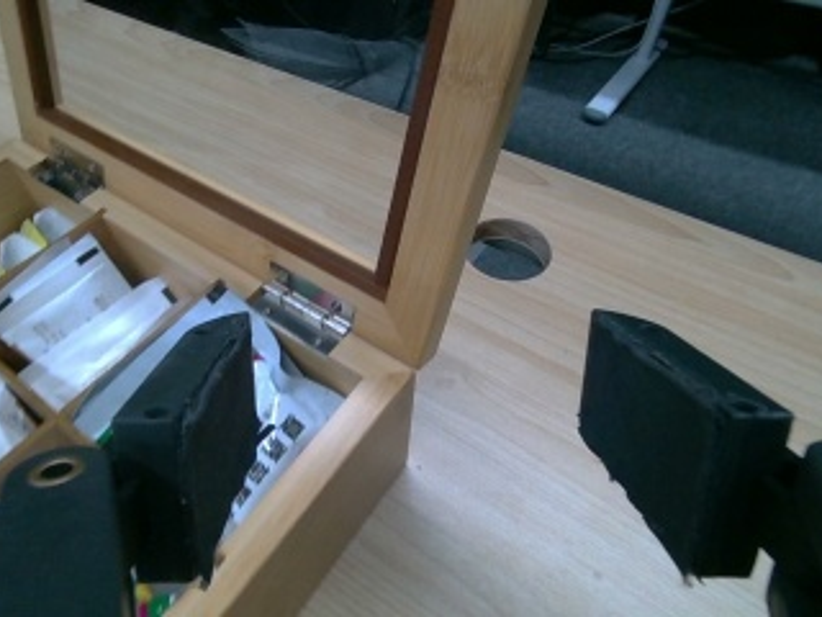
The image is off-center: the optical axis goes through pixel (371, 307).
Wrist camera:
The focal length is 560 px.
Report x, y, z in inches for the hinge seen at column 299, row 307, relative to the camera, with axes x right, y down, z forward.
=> (-1.0, 0.0, 7.8)
